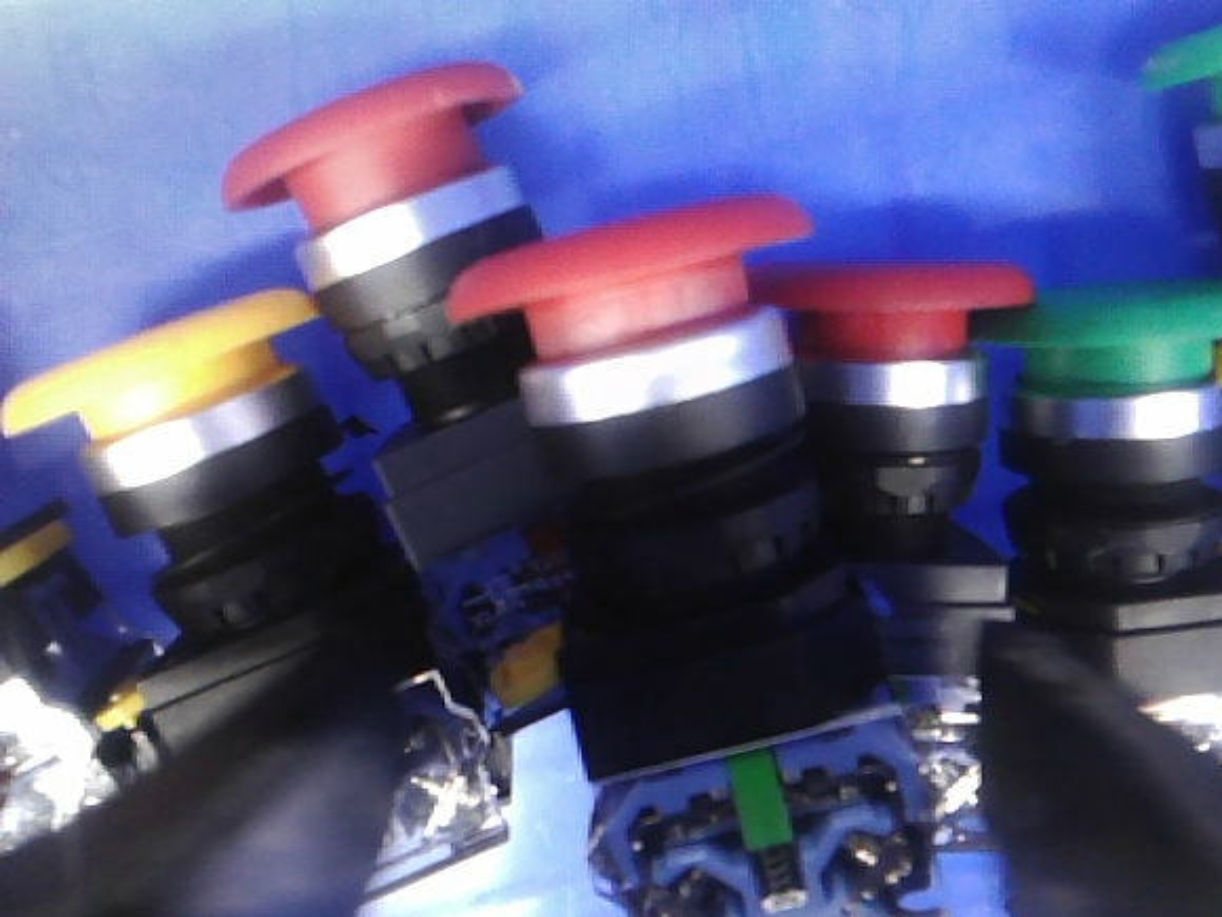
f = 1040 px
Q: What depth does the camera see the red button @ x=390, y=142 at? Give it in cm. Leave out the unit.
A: 11.5
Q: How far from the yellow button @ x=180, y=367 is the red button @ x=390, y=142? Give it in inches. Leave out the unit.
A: 1.3
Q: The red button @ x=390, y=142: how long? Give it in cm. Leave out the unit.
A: 3.6
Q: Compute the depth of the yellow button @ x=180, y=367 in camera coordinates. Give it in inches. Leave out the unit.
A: 4.5
